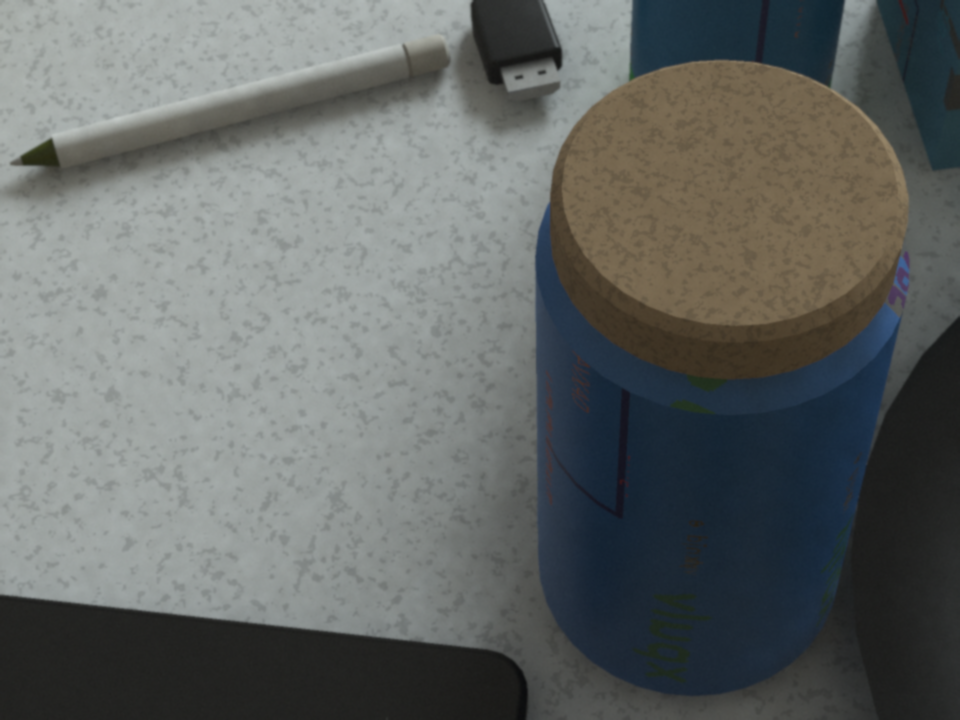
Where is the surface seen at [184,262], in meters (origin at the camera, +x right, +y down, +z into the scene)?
(-0.074, -0.024, 0.533)

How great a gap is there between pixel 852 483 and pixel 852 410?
3.5 centimetres

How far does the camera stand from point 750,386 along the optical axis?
1.190ft

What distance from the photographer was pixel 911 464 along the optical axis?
1.563 feet

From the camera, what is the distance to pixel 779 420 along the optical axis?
36.7 cm

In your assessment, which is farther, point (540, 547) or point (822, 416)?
point (540, 547)

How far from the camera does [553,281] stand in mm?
377

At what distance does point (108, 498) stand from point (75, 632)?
39 millimetres

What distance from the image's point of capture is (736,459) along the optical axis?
14.80 inches

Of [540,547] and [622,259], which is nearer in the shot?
[622,259]

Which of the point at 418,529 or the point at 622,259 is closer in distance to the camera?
the point at 622,259

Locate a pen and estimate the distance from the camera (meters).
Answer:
[239,103], 0.551 meters

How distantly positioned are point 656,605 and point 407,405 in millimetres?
104

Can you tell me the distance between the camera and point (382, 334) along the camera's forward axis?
1.703ft

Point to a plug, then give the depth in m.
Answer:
(517, 46), 0.556 m

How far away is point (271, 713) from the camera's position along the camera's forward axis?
45.6cm

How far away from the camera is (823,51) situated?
51.9cm

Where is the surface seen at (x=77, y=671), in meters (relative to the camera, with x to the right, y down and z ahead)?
(-0.087, 0.067, 0.462)

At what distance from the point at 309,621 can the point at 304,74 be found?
153mm
